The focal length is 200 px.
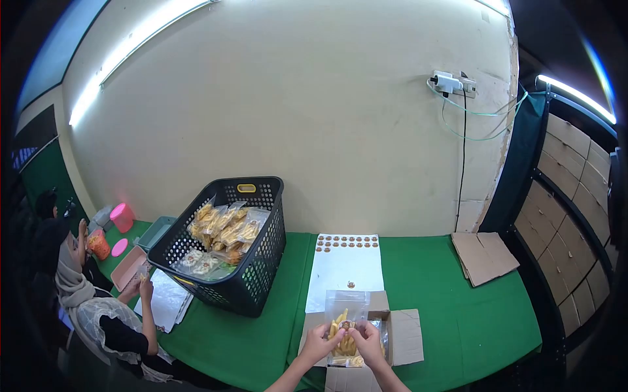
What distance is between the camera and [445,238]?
3.158 ft

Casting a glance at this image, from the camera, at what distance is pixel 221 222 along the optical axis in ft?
2.562

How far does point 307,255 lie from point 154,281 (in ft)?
2.919

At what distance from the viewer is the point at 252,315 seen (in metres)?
0.659

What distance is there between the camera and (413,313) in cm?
54.1

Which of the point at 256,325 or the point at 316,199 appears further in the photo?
the point at 316,199

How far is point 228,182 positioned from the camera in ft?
3.058

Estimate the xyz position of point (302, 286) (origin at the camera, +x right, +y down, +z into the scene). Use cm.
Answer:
(-6.3, 37.0, 78.8)

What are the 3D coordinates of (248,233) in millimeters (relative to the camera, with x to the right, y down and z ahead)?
(-263, 133, 726)

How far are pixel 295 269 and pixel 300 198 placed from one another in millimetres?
334

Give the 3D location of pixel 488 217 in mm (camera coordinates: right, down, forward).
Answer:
(991, 107, 847)

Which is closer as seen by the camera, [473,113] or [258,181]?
[473,113]

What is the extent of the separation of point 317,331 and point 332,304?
2.69 inches

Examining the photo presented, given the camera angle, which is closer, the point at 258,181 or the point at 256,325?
the point at 256,325

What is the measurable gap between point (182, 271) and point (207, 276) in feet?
0.465

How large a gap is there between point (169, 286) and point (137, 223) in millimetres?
954

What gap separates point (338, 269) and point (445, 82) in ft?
2.881

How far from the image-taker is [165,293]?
27.83 inches

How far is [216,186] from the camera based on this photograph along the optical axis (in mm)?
899

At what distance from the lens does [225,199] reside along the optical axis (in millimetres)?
967

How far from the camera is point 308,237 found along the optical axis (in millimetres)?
1038
